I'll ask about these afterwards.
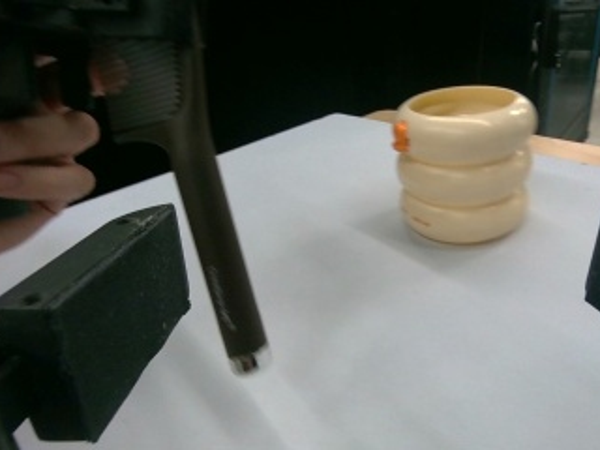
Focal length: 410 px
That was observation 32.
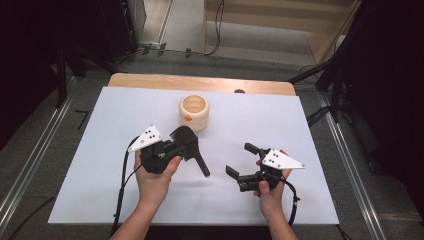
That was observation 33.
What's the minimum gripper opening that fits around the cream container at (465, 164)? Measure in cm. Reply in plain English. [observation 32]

I'd estimate 9.4 cm.

